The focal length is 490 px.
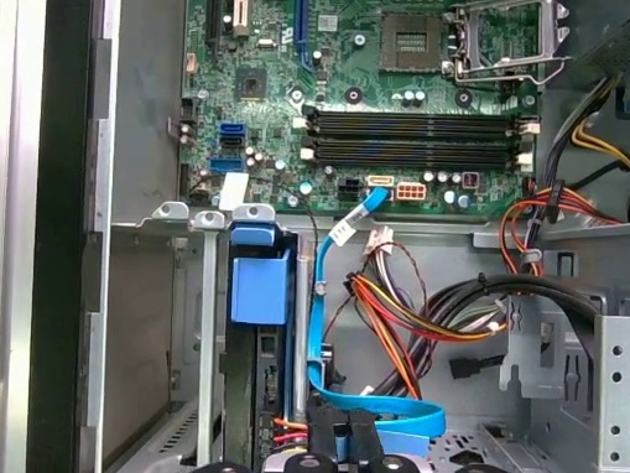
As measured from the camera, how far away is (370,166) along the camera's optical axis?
1.092 ft

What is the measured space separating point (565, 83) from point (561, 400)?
206 mm

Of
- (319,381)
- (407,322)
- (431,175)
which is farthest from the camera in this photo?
(431,175)

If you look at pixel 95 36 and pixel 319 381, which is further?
pixel 319 381

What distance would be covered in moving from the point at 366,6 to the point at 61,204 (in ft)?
0.826

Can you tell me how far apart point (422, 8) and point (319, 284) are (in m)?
0.207

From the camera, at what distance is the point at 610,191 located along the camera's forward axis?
0.339 metres

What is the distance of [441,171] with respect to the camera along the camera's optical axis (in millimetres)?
329

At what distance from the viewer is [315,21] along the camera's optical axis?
13.40 inches

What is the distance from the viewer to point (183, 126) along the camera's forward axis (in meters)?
0.330

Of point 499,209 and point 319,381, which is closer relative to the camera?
point 319,381

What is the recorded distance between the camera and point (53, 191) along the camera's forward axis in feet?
0.603

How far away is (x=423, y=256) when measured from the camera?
1.123 feet

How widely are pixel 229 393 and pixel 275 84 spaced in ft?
0.724

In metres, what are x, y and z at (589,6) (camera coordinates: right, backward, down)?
(0.159, -0.285, -0.133)

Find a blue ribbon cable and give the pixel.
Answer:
(425, 419)

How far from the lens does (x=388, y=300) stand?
278 millimetres

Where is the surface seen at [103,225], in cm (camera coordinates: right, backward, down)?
(-8.3, -18.9, -0.4)
